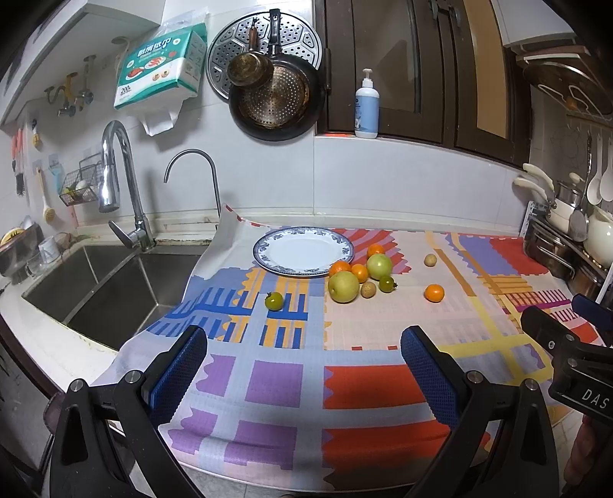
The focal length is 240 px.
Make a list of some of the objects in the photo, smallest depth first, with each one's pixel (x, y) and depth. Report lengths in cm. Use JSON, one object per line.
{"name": "chrome faucet", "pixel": [108, 189], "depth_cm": 31.7}
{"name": "green tomato", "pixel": [274, 301], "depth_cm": 35.2}
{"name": "orange tangerine", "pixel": [433, 293], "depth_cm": 35.5}
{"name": "green apple", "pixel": [343, 286], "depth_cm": 35.7}
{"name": "green tomato", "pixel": [387, 284], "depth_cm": 38.4}
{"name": "orange tangerine", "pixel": [341, 265], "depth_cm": 40.1}
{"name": "green apple", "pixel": [378, 265], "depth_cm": 40.3}
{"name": "orange tangerine", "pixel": [360, 271], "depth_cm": 40.8}
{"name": "black frying pan", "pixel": [285, 107], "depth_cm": 43.9}
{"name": "white blue pump bottle", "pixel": [367, 105], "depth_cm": 45.8}
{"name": "orange tangerine", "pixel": [374, 248], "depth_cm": 46.5}
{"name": "blue white oval plate", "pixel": [301, 251], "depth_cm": 52.1}

